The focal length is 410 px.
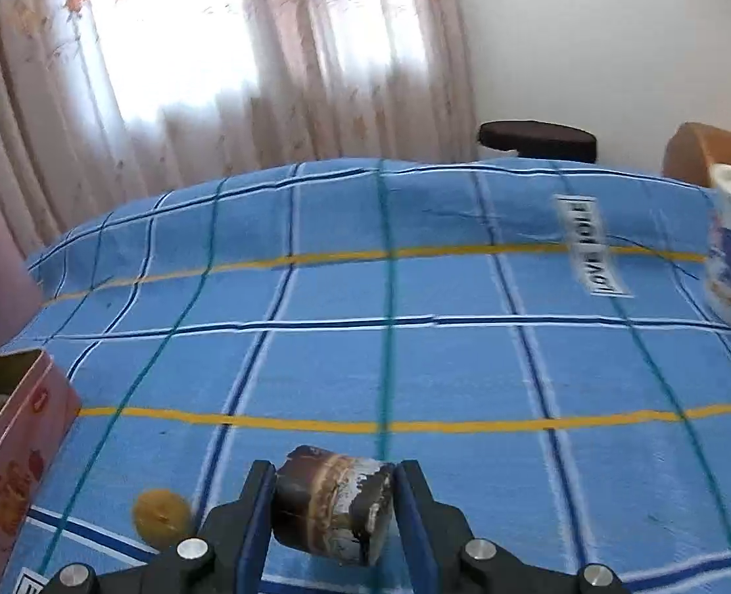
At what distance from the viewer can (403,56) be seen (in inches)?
67.85

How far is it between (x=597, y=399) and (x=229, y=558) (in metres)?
0.173

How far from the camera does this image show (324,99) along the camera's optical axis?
4.541 feet

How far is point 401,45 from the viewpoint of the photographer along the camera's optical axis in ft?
5.569

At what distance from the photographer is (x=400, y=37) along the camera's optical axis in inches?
66.02

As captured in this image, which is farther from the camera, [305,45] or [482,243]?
[305,45]

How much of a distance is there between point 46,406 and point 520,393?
263mm

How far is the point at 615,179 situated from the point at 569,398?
8.67 inches

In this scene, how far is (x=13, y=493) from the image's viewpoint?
13.2 centimetres

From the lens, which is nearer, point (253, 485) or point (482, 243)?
point (253, 485)

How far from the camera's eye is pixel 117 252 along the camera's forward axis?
365 mm

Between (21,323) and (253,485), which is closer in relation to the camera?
(253,485)

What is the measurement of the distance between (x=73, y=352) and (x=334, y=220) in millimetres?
242

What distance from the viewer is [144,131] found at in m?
0.949

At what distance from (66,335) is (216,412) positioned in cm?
22.3

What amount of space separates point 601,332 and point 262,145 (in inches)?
51.56

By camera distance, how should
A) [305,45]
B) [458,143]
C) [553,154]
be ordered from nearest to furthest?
[305,45] → [553,154] → [458,143]

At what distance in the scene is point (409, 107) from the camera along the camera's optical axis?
1830mm

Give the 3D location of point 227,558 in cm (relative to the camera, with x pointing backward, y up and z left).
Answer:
(-6.6, -5.2, 2.8)

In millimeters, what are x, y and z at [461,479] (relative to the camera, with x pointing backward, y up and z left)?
(-145, -70, -39)

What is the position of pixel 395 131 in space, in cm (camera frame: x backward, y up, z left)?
(-179.5, 78.7, -15.0)

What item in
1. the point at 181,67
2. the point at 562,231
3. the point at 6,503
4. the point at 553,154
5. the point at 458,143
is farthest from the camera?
the point at 458,143

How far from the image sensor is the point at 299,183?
1.111 feet
